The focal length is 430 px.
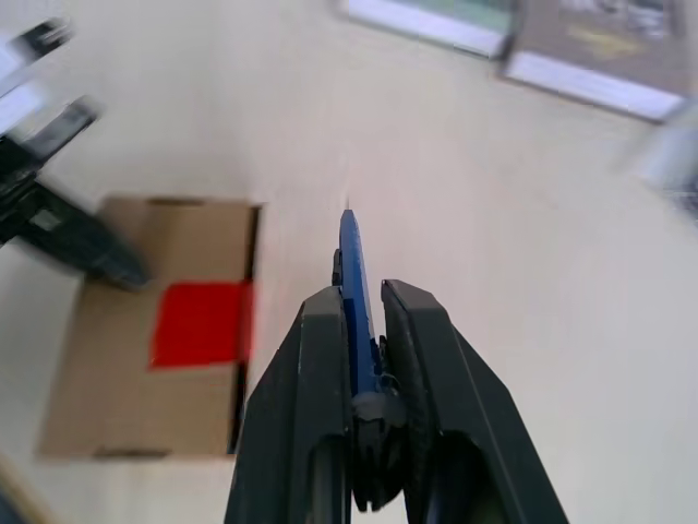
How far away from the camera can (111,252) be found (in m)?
0.214

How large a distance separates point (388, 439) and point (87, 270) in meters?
0.205

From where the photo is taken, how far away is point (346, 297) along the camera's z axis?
0.311 feet

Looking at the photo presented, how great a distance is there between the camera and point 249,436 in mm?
58

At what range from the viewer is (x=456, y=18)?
1.318 ft

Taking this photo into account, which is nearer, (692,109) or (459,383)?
(459,383)

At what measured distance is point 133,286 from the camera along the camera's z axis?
0.226 metres

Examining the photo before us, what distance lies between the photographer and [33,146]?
0.188 metres

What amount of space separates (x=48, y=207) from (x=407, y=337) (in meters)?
0.200

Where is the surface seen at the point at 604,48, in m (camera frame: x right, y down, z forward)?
(0.245, -0.201, 0.399)

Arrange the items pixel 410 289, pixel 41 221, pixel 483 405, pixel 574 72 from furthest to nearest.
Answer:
pixel 574 72, pixel 41 221, pixel 410 289, pixel 483 405

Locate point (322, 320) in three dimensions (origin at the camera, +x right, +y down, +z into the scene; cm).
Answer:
(-0.4, 1.0, 7.6)

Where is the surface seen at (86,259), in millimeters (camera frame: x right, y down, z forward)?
(-127, -1, 209)

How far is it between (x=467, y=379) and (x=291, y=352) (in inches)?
1.11

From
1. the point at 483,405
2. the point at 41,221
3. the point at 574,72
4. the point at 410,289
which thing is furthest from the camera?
the point at 574,72

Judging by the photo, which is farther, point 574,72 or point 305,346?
point 574,72

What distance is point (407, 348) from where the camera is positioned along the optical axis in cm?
7.2

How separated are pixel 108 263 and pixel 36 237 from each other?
0.109 feet

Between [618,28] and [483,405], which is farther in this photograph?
[618,28]

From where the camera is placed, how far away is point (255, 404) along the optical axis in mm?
63

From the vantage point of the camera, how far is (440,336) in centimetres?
7.2

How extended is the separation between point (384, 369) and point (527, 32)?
42.9cm
